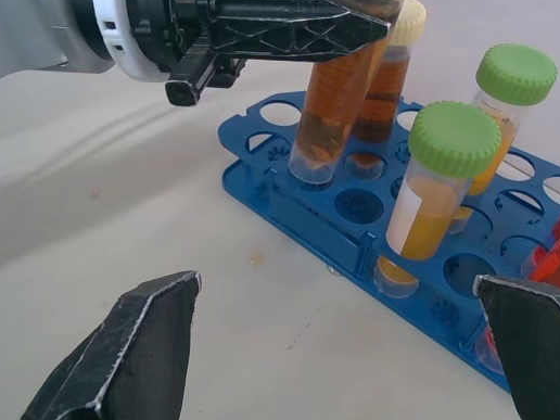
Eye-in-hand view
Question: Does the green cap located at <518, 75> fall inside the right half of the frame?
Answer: yes

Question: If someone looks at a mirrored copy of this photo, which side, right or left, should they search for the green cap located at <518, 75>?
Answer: left

